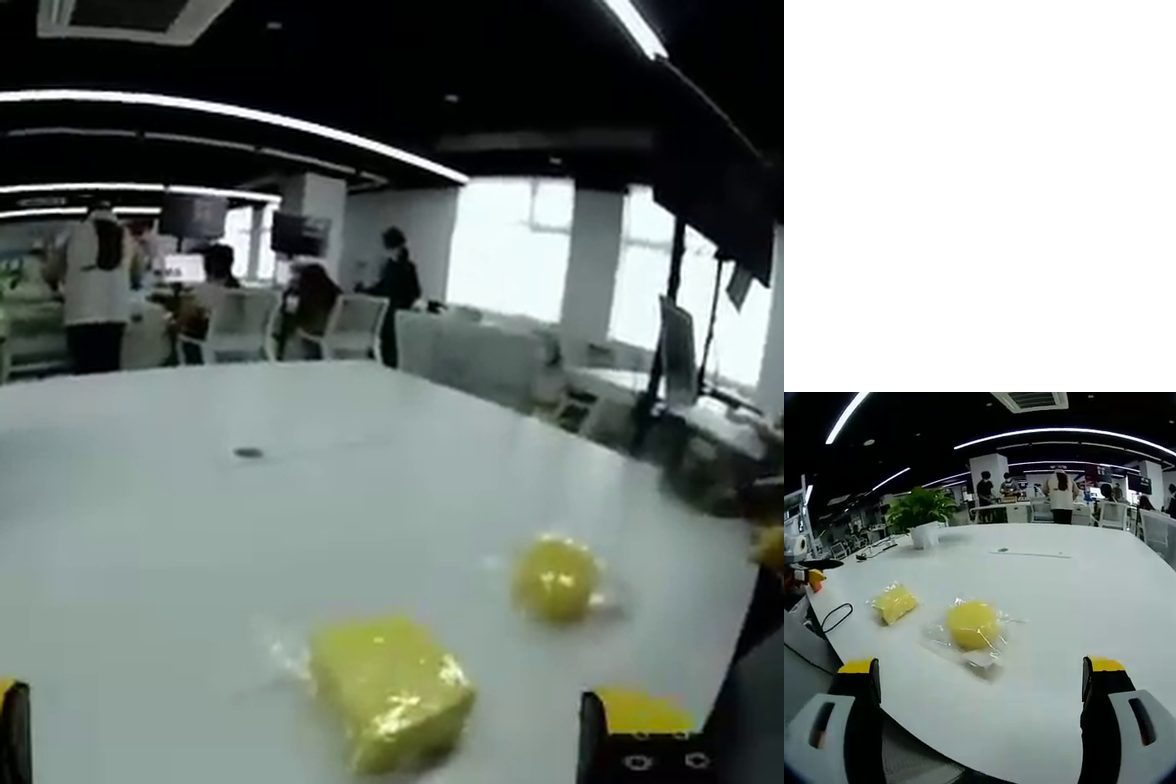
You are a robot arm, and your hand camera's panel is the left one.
[request] Roughly how far is the yellow rounded silicone block at (555, 579) from the long white table at (79, 555) in the actual scene, in meters?
[reply] 0.40
[request] When you look at this picture and think about how far things are from the camera, which would you say is nearer, the long white table at (79, 555) or pixel (615, 343)?
[reply] long white table at (79, 555)
[request] Who is nearer to the camera, the yellow rounded silicone block at (555, 579) or pixel (496, 150)?
[reply] yellow rounded silicone block at (555, 579)
[request] Is pixel (38, 118) or pixel (531, 188) the nearer one?
[reply] pixel (38, 118)
[request] Can you tell me which is farther away, pixel (127, 258) or the yellow rectangular silicone block at (392, 694)?
[reply] pixel (127, 258)
[request] Checking: how far is pixel (468, 296) from my camera right now, in meters?
[reply] 5.69
[request] How far is the yellow rectangular silicone block at (392, 694) located from pixel (496, 150), in meters?
[reply] 5.12
